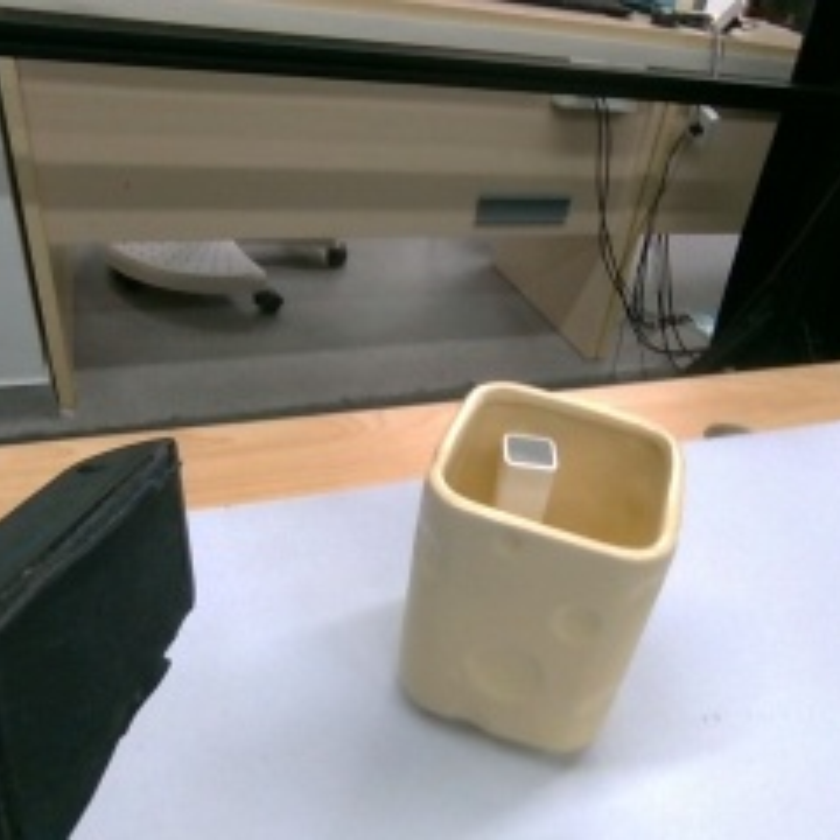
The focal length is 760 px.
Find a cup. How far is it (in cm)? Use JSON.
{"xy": [540, 568], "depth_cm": 23.3}
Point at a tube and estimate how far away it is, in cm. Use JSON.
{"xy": [523, 474], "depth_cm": 28.3}
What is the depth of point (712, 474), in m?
0.456
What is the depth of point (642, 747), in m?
0.297
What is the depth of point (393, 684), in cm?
30.5
